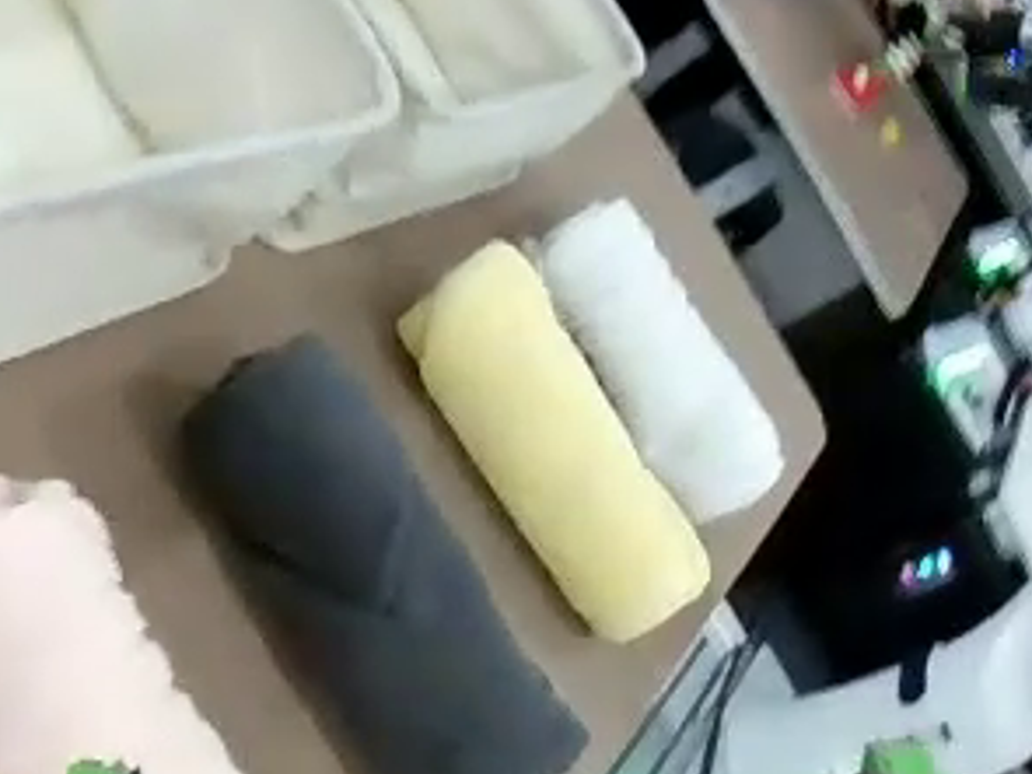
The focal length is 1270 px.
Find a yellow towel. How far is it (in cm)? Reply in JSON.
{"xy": [512, 387], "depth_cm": 62.2}
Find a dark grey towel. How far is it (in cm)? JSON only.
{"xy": [351, 555], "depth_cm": 47.6}
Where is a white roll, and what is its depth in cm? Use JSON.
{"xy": [701, 429], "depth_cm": 74.3}
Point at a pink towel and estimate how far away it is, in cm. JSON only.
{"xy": [8, 607], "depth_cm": 35.3}
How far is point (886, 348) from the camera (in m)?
2.121
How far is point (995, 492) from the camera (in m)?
2.007
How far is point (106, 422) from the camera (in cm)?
49.0
